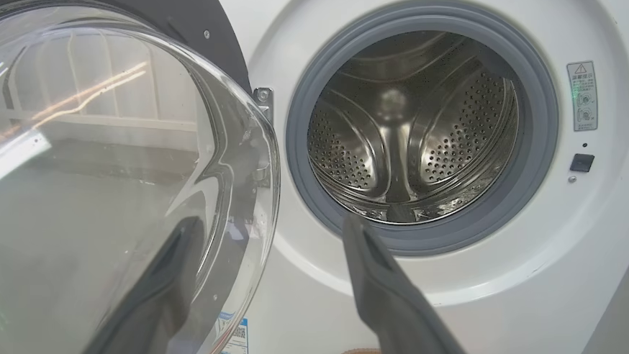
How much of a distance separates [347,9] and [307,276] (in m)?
0.412

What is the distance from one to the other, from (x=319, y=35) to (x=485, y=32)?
19.0cm

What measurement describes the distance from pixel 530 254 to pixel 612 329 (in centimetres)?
61.8

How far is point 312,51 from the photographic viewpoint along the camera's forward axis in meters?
0.454

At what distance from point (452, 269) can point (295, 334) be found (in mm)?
308

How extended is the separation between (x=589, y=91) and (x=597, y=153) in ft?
0.261

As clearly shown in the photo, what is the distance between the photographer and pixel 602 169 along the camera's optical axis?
18.03 inches

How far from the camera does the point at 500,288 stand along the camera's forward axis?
523 mm

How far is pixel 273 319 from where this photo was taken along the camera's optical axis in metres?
0.651

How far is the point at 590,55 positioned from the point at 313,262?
449 mm

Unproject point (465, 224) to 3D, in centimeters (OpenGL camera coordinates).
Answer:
(21.9, -6.9, -53.1)

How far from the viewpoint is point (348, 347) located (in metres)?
0.621

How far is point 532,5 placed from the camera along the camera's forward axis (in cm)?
40.5

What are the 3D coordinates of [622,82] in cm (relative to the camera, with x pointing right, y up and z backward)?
(33.6, 10.3, -40.8)

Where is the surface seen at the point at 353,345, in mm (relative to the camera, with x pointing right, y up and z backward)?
(70, -299, -617)

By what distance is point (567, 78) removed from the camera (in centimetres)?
42.7

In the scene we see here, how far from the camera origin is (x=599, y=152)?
1.484 ft

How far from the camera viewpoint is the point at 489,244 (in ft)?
1.718
